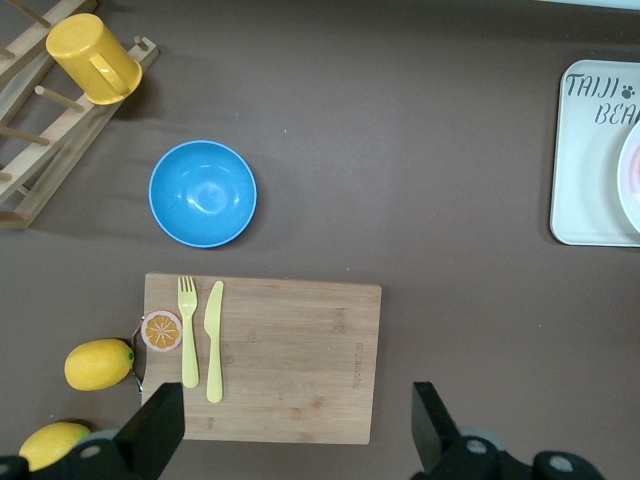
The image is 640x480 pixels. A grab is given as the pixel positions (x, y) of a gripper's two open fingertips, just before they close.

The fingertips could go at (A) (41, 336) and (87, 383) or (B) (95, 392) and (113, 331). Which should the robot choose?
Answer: B

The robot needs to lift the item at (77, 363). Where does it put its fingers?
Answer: [[101, 332], [105, 390]]

